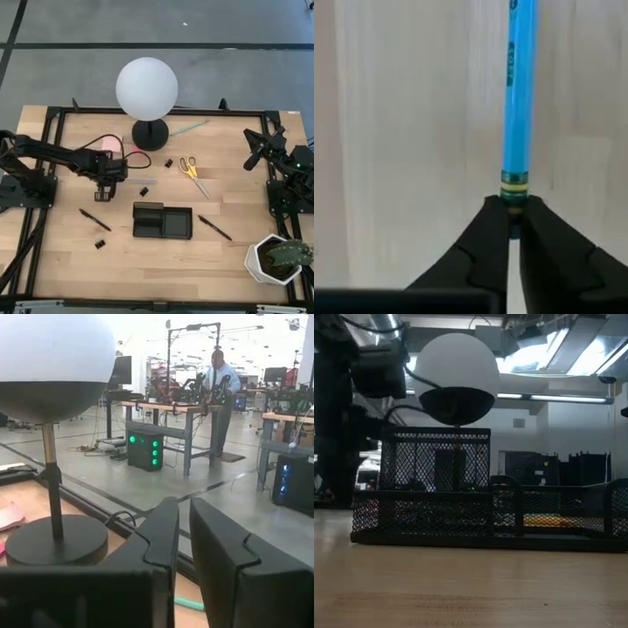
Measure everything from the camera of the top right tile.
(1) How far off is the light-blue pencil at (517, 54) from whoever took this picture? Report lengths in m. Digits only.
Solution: 0.104
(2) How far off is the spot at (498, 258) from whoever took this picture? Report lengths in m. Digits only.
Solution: 0.069
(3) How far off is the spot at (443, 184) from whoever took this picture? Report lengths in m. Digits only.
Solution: 0.139
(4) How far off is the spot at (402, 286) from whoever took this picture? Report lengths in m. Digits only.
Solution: 0.152
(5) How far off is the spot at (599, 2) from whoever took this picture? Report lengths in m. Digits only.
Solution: 0.114
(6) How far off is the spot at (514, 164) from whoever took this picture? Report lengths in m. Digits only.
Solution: 0.104
